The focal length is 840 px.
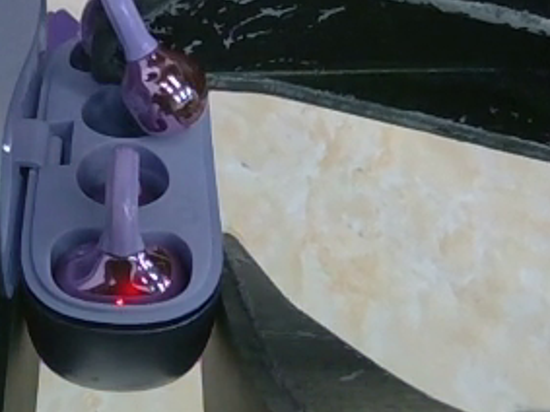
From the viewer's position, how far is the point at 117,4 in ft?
0.39

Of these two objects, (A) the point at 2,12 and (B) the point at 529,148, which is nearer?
(A) the point at 2,12

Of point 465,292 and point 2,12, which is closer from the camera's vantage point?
point 2,12

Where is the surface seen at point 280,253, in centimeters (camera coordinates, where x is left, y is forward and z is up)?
(-0.1, 51.5, -2.8)

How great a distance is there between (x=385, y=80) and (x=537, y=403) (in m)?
0.43

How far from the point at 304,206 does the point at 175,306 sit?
0.44 meters

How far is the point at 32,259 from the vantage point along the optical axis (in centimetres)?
10.4

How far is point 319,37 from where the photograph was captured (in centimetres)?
13.1

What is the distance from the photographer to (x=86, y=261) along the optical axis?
108mm

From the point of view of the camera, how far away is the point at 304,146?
22.52 inches

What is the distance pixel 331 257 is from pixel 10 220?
433 millimetres

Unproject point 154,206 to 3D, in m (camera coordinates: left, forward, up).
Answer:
(0.017, 0.115, 0.000)

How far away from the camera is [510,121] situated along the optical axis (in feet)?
0.46

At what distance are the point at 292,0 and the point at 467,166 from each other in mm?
515

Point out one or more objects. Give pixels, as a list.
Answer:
- pale purple charging case [45,96]

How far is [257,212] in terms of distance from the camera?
0.53m

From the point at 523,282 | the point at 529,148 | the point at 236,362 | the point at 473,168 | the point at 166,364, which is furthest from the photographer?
the point at 473,168

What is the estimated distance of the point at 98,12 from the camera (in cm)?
12.4
